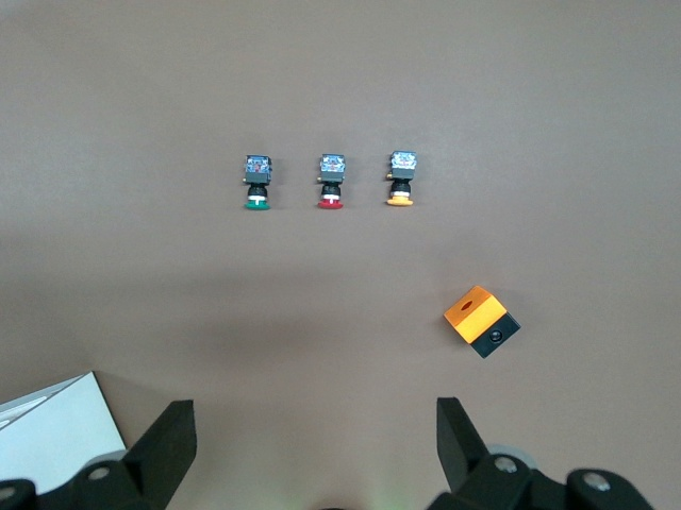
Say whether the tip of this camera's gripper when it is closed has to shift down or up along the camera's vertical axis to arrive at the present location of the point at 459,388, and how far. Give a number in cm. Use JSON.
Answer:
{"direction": "down", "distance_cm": 15.9}

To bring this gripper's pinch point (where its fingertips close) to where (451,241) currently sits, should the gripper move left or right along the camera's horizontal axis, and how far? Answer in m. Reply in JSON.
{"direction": "right", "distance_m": 0.182}

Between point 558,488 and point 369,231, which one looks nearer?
point 558,488

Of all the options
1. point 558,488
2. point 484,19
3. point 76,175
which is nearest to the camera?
point 558,488

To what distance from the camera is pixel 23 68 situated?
62.4 cm

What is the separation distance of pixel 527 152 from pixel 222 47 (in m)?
0.489

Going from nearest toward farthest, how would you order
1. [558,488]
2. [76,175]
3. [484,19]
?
[558,488] → [484,19] → [76,175]

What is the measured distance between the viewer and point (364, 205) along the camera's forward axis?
0.644 metres

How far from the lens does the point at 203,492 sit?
28.00 inches

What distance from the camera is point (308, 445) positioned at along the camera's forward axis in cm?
69.7

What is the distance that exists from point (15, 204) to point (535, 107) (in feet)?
2.713

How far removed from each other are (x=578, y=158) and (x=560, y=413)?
1.367 ft

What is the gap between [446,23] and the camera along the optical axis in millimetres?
605

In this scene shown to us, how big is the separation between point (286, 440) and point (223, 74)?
600 millimetres

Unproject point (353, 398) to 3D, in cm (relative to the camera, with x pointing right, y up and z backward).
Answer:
(1.8, -23.7, -68.5)

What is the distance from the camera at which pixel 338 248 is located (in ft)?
2.143

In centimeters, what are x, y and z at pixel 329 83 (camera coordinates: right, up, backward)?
(-2.1, 26.2, -62.1)

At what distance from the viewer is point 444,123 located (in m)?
0.625

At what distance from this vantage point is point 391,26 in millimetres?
607

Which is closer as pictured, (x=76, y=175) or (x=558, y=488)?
(x=558, y=488)

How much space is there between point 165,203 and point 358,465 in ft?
1.775

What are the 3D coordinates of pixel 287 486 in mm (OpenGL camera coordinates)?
(-96, -398, -708)

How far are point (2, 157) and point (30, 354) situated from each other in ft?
1.056

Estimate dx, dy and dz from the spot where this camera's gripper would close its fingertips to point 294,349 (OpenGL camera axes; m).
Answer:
(-0.069, -0.092, -0.511)

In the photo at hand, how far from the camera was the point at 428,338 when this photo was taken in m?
0.669

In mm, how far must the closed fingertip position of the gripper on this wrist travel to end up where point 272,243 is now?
506

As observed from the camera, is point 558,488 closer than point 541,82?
Yes
